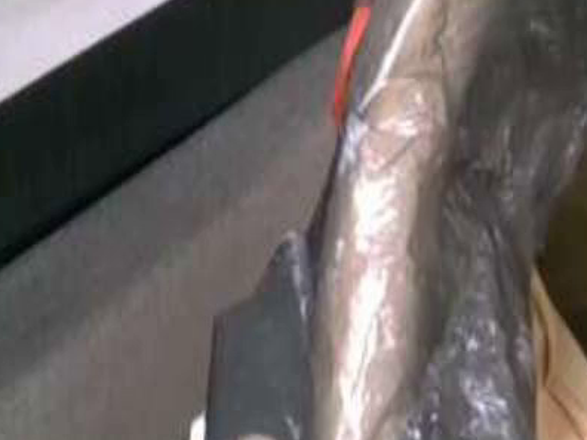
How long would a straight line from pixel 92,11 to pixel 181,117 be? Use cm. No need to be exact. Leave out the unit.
18
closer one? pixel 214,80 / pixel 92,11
pixel 92,11
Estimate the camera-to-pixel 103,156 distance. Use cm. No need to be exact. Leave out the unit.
32
